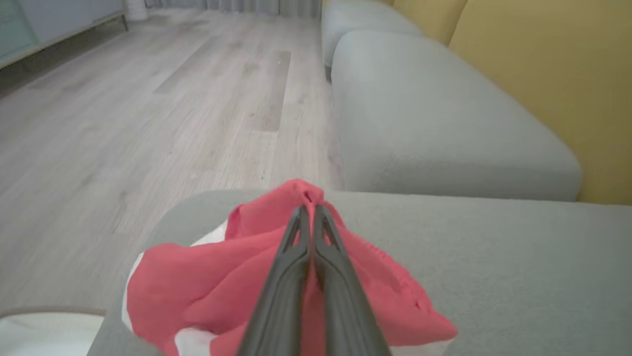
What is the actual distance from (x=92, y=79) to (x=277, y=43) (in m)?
1.40

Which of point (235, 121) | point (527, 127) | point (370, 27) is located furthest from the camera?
point (370, 27)

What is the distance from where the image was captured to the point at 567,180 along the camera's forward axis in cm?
62.4

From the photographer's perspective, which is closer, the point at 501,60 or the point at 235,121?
the point at 501,60

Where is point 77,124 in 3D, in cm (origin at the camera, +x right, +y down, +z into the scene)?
(-111.3, -25.3, 112.8)

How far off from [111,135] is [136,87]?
0.49 meters

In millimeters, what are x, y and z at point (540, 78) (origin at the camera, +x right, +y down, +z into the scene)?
(736, -327, 832)

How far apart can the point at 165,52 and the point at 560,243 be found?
92.73 inches

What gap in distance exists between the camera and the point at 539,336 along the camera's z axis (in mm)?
260

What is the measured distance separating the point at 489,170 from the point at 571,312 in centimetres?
37.2

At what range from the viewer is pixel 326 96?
1549mm

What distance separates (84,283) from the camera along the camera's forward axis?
0.62 metres

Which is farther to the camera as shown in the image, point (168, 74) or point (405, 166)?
point (168, 74)

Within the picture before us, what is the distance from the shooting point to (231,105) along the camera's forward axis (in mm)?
1365

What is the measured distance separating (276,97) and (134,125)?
28.76 inches

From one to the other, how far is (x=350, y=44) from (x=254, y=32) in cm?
163.2

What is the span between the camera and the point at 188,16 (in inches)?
107.80

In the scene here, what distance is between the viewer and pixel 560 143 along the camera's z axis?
2.221 feet

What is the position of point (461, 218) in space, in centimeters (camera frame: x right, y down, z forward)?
(22.6, 6.3, 39.5)

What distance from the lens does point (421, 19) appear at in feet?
5.48

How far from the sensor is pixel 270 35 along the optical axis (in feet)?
7.95

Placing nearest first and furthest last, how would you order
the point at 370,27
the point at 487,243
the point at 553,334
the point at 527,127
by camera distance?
the point at 553,334
the point at 487,243
the point at 527,127
the point at 370,27

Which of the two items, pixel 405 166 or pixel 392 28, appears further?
pixel 392 28
